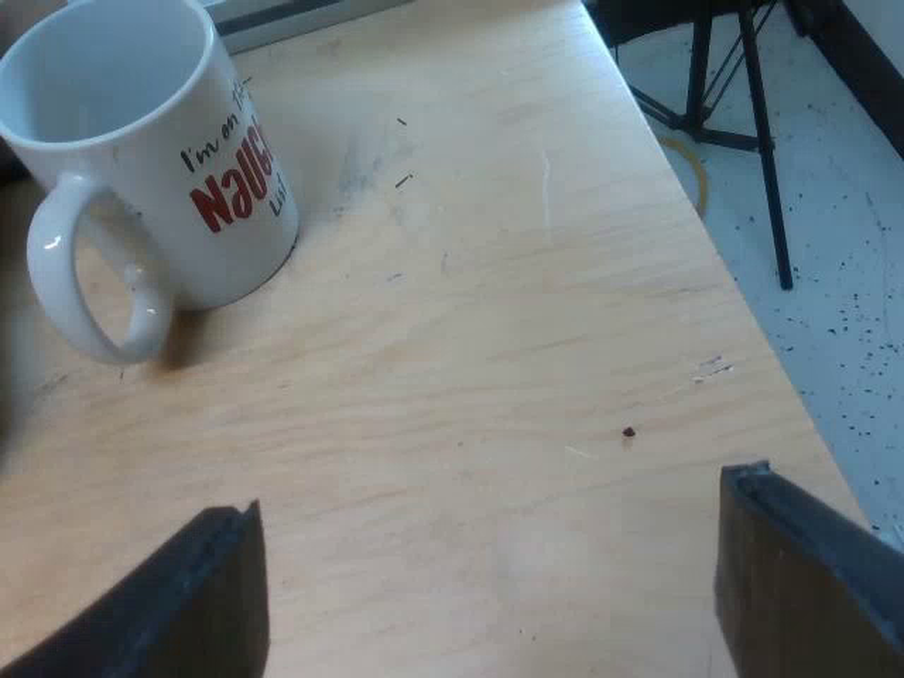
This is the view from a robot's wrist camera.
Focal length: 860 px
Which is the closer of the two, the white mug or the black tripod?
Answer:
white mug
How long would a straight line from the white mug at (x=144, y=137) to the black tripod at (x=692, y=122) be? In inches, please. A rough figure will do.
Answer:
46
